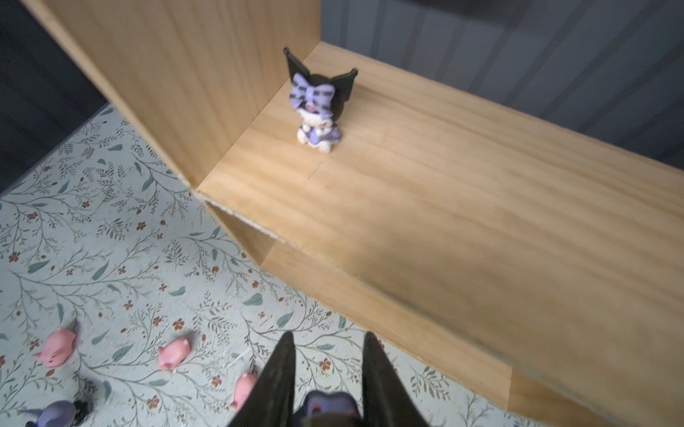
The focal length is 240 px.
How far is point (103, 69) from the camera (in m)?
0.102
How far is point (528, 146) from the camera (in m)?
0.206
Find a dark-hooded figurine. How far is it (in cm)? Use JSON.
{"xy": [330, 405], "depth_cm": 6.2}
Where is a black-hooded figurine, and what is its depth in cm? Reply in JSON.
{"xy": [319, 107], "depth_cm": 15.4}
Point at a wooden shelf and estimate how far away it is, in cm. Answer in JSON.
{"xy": [462, 221], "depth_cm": 17.3}
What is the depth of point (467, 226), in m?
0.172
